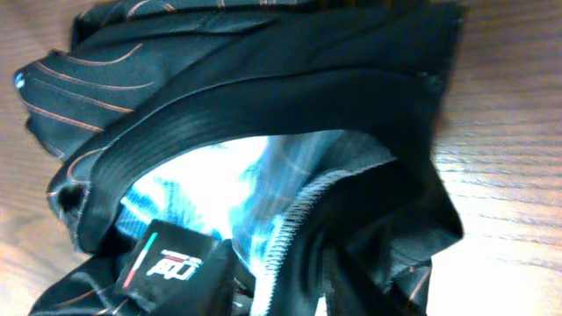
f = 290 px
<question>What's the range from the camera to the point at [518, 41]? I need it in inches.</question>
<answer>3.7</answer>
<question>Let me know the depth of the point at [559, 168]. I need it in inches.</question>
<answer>4.0</answer>
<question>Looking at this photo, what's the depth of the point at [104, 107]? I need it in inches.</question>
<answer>4.3</answer>
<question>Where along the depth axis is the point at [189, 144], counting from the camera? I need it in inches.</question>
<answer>3.4</answer>
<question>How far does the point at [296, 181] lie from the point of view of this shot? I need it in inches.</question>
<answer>3.1</answer>
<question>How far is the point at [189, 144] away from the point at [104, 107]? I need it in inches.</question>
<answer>1.9</answer>
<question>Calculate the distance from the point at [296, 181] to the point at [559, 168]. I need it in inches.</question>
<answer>3.9</answer>
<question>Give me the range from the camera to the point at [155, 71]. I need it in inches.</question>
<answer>3.7</answer>
